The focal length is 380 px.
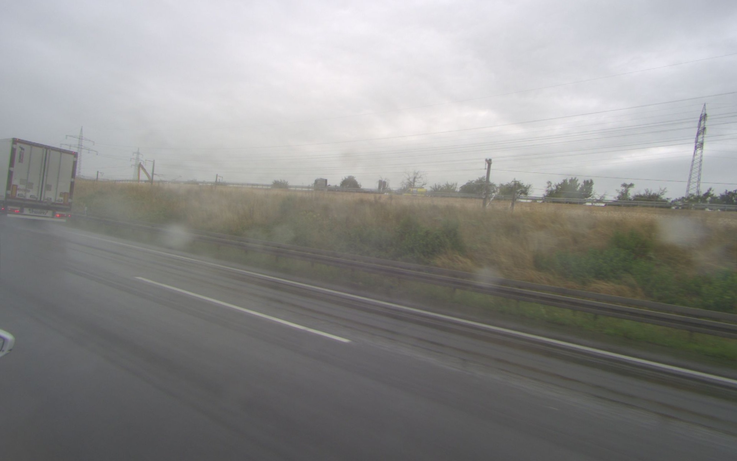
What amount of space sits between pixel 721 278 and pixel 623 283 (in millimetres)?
2593

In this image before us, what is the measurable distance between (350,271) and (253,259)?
4.73m

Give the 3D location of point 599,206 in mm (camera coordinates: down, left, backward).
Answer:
(-5190, -35909, -59487)

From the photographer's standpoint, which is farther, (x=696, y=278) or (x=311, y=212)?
(x=311, y=212)

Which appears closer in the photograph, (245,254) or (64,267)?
(245,254)

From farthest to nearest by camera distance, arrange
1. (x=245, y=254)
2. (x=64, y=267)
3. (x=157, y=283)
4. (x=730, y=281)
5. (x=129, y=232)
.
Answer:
(x=129, y=232), (x=64, y=267), (x=245, y=254), (x=730, y=281), (x=157, y=283)

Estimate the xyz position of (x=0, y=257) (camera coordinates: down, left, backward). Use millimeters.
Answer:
(711, 16715, -17148)

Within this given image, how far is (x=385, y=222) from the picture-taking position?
20541mm

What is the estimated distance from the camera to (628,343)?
30.8 ft

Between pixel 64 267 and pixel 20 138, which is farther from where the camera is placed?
pixel 64 267

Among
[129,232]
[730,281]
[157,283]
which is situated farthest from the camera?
[129,232]

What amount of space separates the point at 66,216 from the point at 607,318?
23.6 m

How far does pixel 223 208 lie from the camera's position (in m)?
26.5

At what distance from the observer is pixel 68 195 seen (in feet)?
62.4

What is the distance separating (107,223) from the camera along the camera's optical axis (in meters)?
20.1

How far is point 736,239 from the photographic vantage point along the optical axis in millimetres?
14344

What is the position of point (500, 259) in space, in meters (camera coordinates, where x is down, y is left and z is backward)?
(0.72, -5.28, -15.35)

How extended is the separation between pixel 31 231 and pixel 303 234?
498 inches

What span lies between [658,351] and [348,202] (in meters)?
18.0

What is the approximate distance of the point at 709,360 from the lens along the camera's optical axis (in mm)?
8555

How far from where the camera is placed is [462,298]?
11.7m

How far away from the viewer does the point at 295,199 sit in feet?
83.6

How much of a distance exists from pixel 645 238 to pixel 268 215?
1947cm
